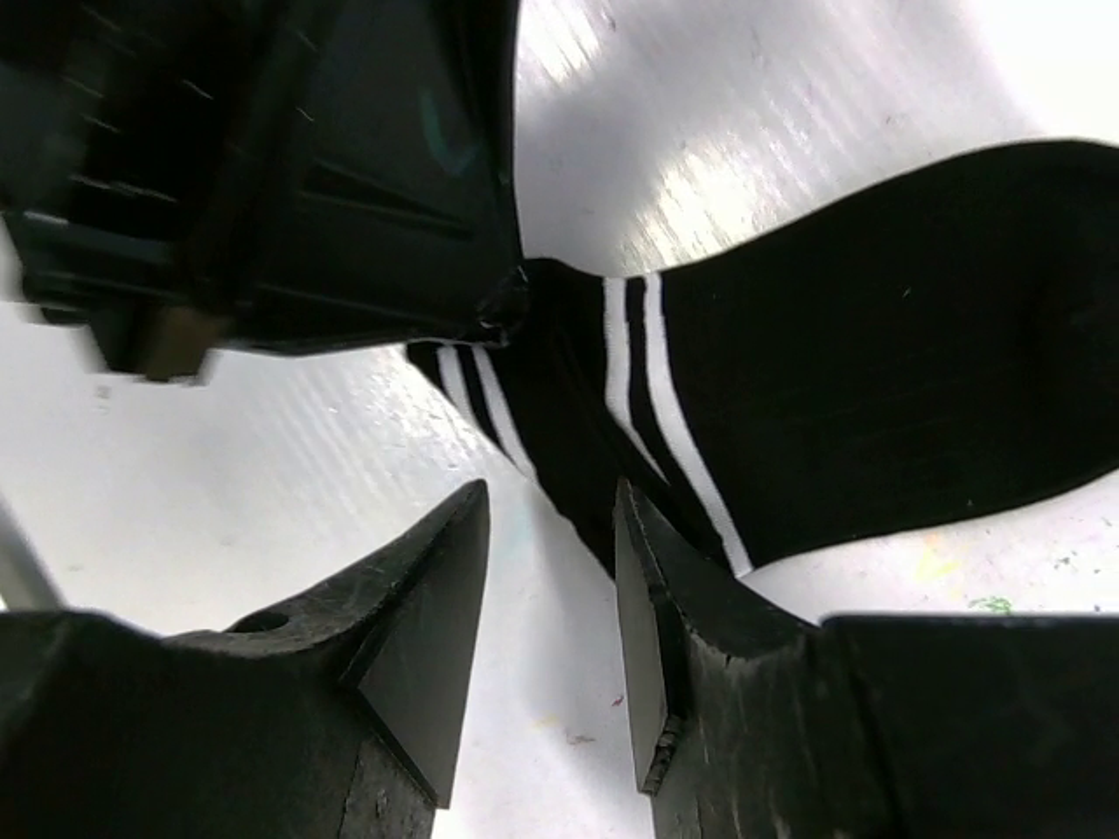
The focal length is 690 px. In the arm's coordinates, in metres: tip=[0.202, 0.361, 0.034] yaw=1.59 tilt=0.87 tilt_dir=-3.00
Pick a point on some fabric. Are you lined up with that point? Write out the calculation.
Fabric: pixel (892, 366)
Going straight down, the gripper lands at: (568, 487)
Offset right in the image: about 0.078 m
Offset up in the image: about 0.030 m
Image right, in the arm's axes = (cos(yaw), sin(yaw)) = (cos(1.59), sin(1.59)) = (-0.019, 1.000)
Image up, in the arm's axes = (-sin(yaw), cos(yaw)) = (-1.000, -0.019)
Move = offset right * image right + offset up * image up = 0.078 * (-0.019, 1.000) + 0.030 * (-1.000, -0.019) = (-0.031, 0.077) m
New position = tip + move = (0.202, 0.361) + (-0.031, 0.077) = (0.171, 0.438) m
Distance to move = sqrt((-0.031)^2 + 0.077^2) = 0.083 m
Lined up (within 0.02 m)? 0.083 >= 0.02, so no
